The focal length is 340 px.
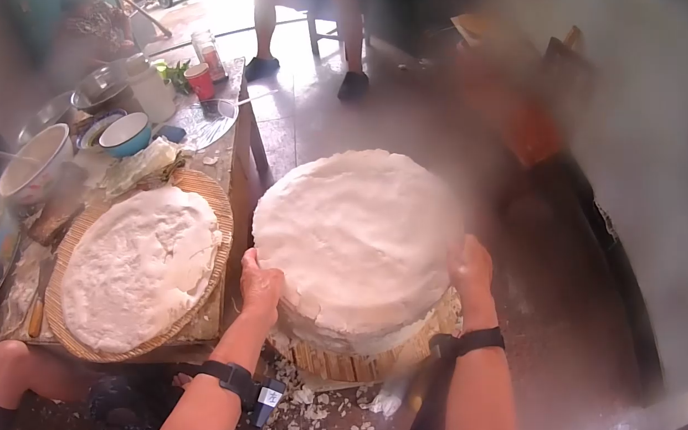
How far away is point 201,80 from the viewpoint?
2.631 feet

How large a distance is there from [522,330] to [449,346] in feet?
2.126

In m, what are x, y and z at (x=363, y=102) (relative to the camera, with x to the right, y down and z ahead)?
(0.107, -0.555, 1.615)

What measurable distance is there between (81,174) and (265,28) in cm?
140.1

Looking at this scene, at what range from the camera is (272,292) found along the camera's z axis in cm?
45.2

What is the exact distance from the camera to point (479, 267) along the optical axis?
1.487 ft

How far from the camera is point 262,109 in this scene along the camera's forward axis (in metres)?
1.602

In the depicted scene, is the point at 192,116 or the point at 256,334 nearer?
the point at 256,334

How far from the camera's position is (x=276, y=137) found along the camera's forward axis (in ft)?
4.743

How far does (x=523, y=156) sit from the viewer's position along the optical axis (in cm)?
100.4

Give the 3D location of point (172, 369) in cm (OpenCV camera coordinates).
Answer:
(-24.2, 22.3, 40.7)

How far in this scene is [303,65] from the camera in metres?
1.879

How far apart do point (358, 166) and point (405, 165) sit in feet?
0.314

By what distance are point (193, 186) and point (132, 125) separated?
264 mm

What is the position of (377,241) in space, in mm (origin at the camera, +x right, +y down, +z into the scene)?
(55, 44, 555)

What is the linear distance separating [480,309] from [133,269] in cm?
54.4

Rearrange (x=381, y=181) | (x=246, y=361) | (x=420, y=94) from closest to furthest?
(x=246, y=361) < (x=381, y=181) < (x=420, y=94)

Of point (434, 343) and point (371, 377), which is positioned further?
point (371, 377)

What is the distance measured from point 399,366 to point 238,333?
0.341 m

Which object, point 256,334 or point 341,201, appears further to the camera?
point 341,201

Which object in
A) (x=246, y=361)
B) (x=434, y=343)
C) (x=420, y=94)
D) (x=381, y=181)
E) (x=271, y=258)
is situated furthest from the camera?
(x=420, y=94)

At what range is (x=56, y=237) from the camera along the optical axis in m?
0.562

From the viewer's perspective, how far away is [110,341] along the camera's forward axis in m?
0.406
